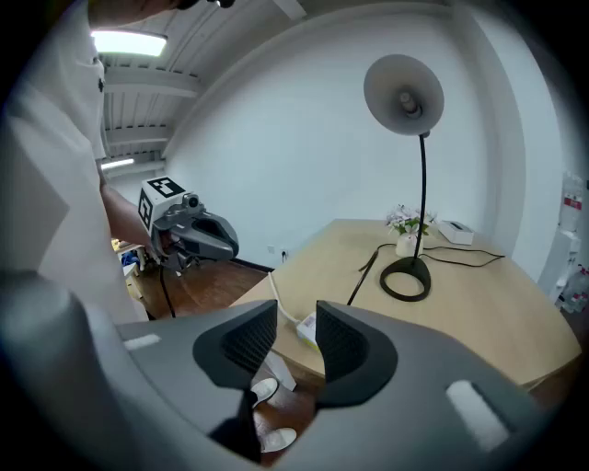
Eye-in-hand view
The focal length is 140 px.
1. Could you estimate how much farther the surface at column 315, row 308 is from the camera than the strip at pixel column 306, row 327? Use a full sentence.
Measured from the camera, the surface at column 315, row 308 sits behind the strip at pixel column 306, row 327 by 0.074 m.
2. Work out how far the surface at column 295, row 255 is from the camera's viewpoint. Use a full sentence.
The camera's distance to the surface at column 295, row 255 comes out to 0.574 m.
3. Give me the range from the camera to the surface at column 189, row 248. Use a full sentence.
From the viewpoint of this photo, the surface at column 189, row 248 is 0.173 m away.
